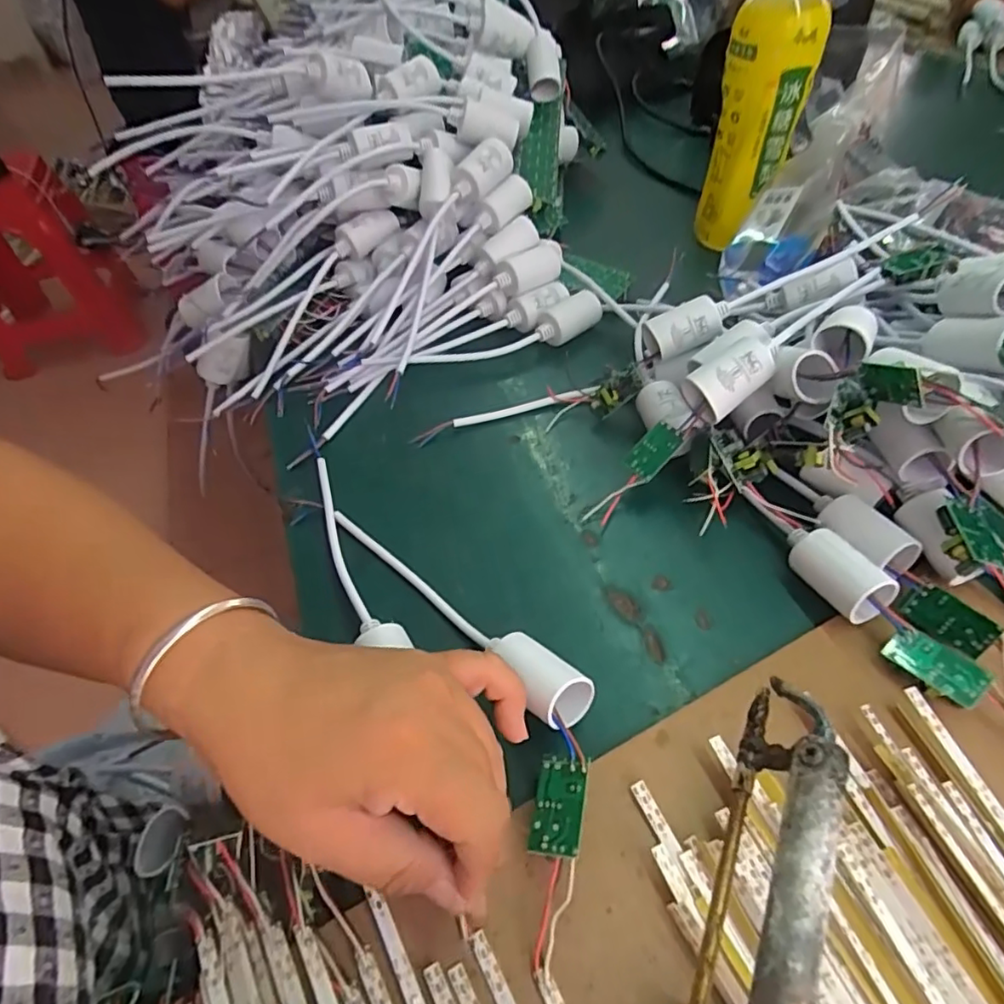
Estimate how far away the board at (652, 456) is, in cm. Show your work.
Endpoints: (682, 431), (635, 480)
True size ~ 4.0 cm
Apparent size = sqrt((682 - 635)**2 + (480 - 431)**2) = 68 px
Focal length ~ 590 px
Depth = focal length * true size / apparent size = 590 * 4.0 / 68 = 34.7 cm
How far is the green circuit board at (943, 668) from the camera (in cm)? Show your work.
Endpoints: (892, 634), (985, 696)
True size ~ 5.1 cm
Apparent size = sqrt((985 - 892)**2 + (696 - 634)**2) = 112 px
Depth = focal length * true size / apparent size = 590 * 5.1 / 112 = 26.9 cm
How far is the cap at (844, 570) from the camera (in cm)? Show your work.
Endpoints: (794, 531), (888, 607)
True size ~ 6.1 cm
Apparent size = sqrt((888 - 794)**2 + (607 - 531)**2) = 121 px
Depth = focal length * true size / apparent size = 590 * 6.1 / 121 = 29.7 cm
